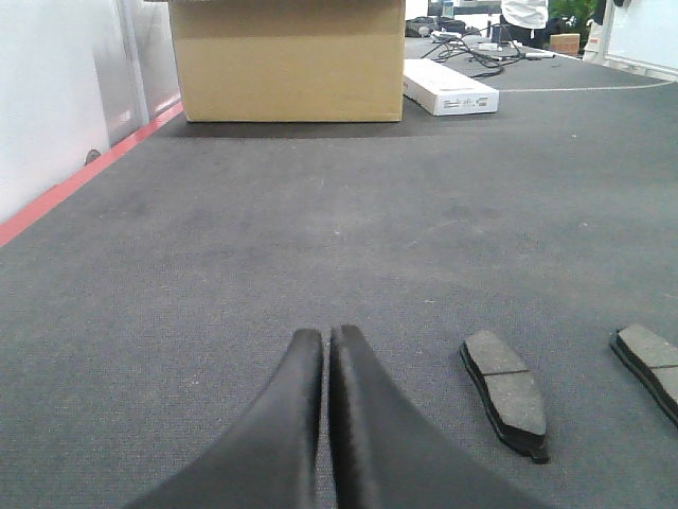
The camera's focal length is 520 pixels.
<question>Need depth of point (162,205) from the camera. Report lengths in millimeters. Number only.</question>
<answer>681</answer>
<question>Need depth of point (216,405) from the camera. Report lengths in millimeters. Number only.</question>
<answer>345</answer>
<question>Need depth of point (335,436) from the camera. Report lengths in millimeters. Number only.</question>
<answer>95</answer>
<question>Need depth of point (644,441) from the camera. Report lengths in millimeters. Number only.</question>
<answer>313</answer>
